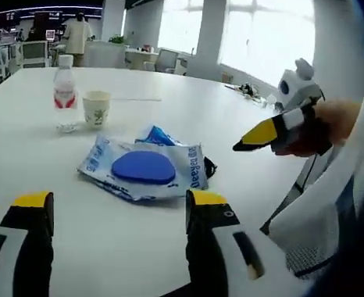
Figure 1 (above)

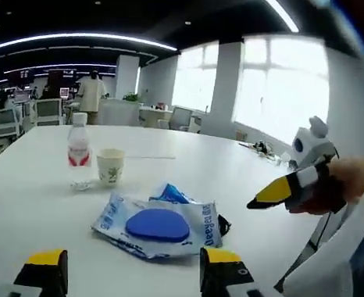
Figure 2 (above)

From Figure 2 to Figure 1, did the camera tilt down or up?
down
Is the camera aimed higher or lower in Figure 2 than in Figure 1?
higher
